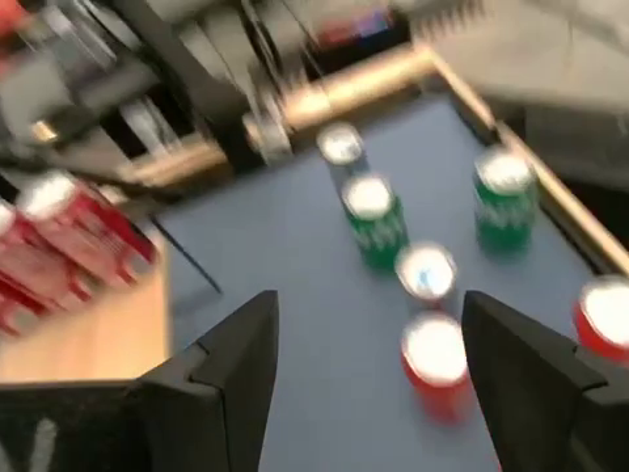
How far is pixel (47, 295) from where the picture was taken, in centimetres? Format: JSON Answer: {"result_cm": 43}
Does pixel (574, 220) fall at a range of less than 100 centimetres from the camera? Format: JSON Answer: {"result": true}
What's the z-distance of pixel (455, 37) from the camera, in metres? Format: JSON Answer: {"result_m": 2.45}
